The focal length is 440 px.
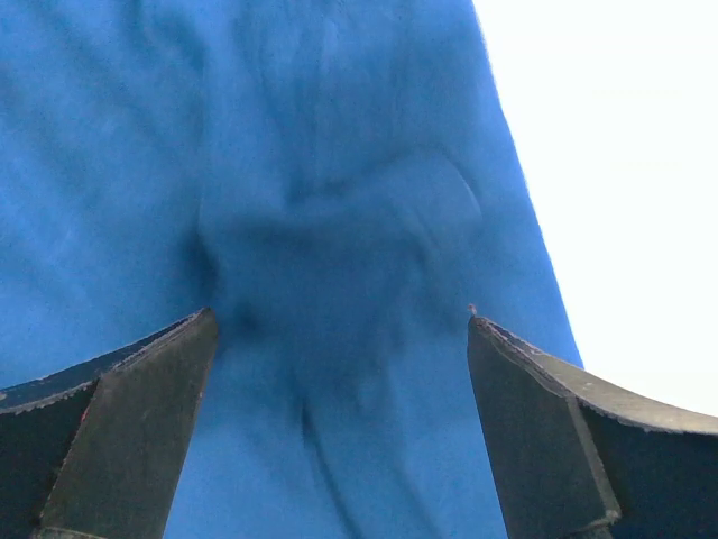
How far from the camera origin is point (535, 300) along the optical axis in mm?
187

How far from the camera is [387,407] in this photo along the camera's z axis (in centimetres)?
18.2

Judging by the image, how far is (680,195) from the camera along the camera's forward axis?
20.7cm

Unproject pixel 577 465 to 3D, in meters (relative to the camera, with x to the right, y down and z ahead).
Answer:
(0.038, 0.033, 0.075)

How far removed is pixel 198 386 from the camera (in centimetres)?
13.5

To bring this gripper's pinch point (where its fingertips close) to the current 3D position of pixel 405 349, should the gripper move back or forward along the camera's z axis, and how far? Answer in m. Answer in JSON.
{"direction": "forward", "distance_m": 0.028}

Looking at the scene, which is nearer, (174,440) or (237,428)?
(174,440)

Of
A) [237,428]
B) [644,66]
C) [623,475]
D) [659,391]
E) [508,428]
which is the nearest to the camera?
[623,475]

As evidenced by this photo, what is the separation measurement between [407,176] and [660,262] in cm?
13.9

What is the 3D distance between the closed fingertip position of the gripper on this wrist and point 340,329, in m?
0.02

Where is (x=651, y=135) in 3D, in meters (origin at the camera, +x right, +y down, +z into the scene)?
(0.134, -0.063, 0.198)

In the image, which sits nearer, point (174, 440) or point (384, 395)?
point (174, 440)

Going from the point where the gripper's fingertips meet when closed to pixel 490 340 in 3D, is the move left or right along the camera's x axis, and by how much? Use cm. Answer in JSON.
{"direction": "right", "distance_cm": 4.4}

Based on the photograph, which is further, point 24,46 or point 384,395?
point 384,395

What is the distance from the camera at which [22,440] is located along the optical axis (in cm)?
6.6

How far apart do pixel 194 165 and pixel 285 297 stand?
0.183 feet

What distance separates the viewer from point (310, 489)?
0.596ft

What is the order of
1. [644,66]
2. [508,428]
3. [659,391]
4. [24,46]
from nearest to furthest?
[508,428] < [24,46] < [644,66] < [659,391]

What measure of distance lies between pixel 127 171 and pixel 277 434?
0.11 m

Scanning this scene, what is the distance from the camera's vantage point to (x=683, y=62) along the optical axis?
7.72 inches

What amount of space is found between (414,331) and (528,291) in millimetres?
53

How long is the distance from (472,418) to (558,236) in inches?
3.48

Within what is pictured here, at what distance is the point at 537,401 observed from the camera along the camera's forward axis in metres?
0.09

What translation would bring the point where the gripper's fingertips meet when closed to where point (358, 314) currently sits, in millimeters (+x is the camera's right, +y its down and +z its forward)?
(6, -1, 20)

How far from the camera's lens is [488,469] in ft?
0.64

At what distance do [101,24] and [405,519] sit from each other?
222 millimetres

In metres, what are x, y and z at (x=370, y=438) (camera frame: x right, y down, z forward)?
(0.006, 0.070, 0.184)
